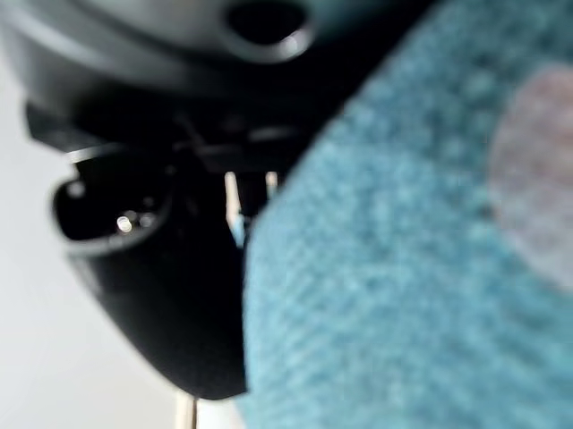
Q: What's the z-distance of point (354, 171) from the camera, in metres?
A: Its depth is about 0.049 metres.
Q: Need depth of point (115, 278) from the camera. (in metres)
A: Around 0.062 metres.
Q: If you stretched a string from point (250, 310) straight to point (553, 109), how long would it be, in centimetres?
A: Somewhere around 6.8 centimetres.
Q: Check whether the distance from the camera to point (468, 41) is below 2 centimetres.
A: No
